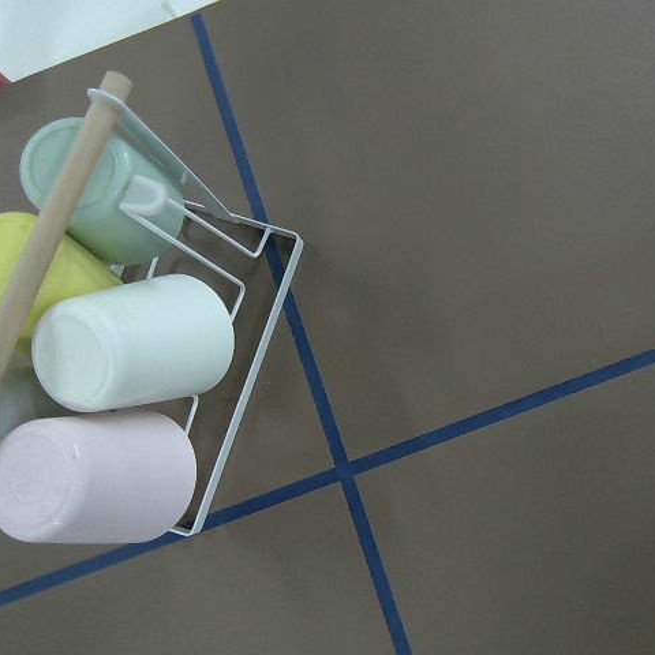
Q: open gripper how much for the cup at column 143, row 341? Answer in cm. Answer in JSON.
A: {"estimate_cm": 6.3}
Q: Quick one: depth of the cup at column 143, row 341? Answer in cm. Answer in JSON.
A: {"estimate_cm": 32.5}
